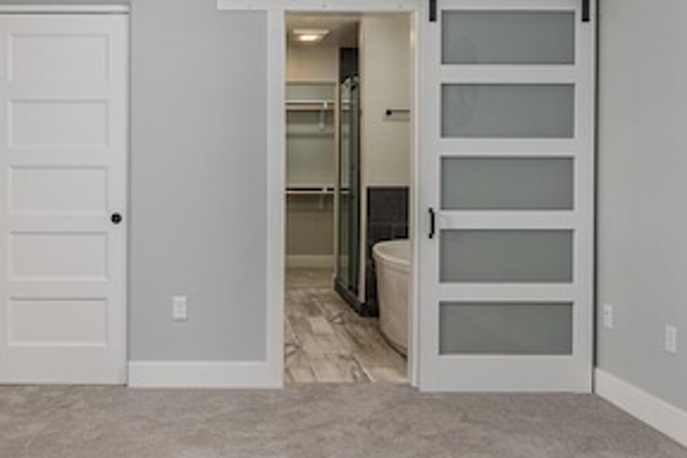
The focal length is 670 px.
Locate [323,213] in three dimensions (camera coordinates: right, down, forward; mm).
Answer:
(-261, -191, 7360)

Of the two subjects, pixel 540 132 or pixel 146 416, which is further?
pixel 540 132

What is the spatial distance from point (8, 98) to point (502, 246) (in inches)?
110

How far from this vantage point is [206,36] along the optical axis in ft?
11.4

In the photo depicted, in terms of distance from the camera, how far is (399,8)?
144 inches

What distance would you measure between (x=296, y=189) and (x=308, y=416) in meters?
4.05

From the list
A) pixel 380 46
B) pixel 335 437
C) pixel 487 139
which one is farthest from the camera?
pixel 380 46

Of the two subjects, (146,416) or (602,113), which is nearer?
(146,416)

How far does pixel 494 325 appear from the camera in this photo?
12.9 feet

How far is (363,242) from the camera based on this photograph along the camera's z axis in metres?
5.66

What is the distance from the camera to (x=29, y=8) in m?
3.29

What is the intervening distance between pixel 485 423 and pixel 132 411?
1.67 metres

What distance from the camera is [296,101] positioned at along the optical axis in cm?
709

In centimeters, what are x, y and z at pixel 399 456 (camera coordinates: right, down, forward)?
(20, 93, 304)

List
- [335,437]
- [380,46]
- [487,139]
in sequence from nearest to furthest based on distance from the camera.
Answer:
[335,437] < [487,139] < [380,46]

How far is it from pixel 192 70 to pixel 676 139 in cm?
231

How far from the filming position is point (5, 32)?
10.8ft

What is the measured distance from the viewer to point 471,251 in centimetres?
386

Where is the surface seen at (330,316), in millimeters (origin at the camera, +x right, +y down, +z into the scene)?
(-147, 666, 5559)

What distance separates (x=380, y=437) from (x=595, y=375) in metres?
1.39

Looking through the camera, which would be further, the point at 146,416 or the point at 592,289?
the point at 592,289

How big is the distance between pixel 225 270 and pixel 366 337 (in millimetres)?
1628

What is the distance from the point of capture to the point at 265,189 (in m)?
3.64
